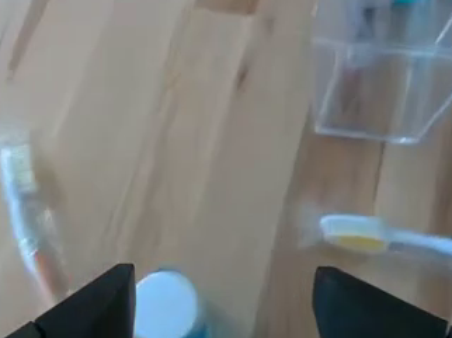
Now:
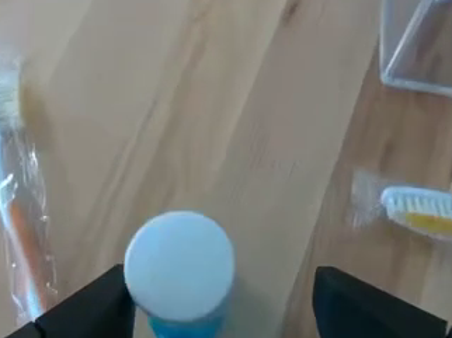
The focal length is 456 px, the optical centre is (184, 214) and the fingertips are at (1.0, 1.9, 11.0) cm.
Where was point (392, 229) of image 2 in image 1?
[329, 248]
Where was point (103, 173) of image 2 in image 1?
[105, 221]
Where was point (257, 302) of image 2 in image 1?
[232, 316]
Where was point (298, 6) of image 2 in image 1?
[247, 73]
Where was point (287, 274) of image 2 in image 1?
[252, 291]
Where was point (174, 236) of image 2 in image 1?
[158, 289]
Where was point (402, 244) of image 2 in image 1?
[338, 259]
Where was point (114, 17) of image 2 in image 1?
[101, 91]
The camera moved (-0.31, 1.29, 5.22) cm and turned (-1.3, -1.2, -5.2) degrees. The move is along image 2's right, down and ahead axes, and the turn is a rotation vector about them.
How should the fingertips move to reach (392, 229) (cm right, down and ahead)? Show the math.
In image 1: (329, 248)
Lens distortion: small
With the camera's turn undone = (329, 248) rotated by (1.3, 1.2, 5.2) degrees = (336, 251)
Shift in x = 336 − 392 = -56 px
Pixels from centre = 336 − 184 = 152 px
Depth = (focal length × move right − pixels from centre × move ahead) / shift = (456 × (-0.31) − 152 × 5.22) / (-56) = (-141.36 − 793.44) / (-56) = -934.8 / (-56) = 16.7 cm
Right of the camera = (x − centre x) × depth / focal length = (392 − 184) × 16.7 / 456 = 7.6 cm
Down from the camera = (y − centre y) × depth / focal length = (229 − 214) × 16.7 / 456 = 0.5 cm
From the fingertips = (right, down, depth) − fingertips = (7.6, 0.5, 16.7) − (1.0, 1.9, 11.0) = (6.6, -1.4, 5.7) cm
Would closing now pinch that exact spot? no
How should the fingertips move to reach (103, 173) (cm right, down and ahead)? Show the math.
In image 1: (105, 221)
Lens distortion: small
With the camera's turn undone = (105, 221) rotated by (1.3, 1.2, 5.2) degrees = (115, 204)
Shift in y = 204 − 173 = 31 px
Pixels from centre = 204 − 214 = -10 px
Depth = (focal length × move down − pixels from centre × move ahead) / shift = (456 × 1.29 − (-10) × 5.22) / 31 = (588.24 − (-52.2)) / 31 = 640.44 / 31 = 20.7 cm
Right of the camera = (x − centre x) × depth / focal length = (103 − 184) × 20.7 / 456 = -3.7 cm
Down from the camera = (y − centre y) × depth / focal length = (173 − 214) × 20.7 / 456 = -1.9 cm
From the fingertips = (right, down, depth) − fingertips = (-3.7, -1.9, 20.7) − (1.0, 1.9, 11.0) = (-4.7, -3.8, 9.7) cm
Would closing now pinch that exact spot? no
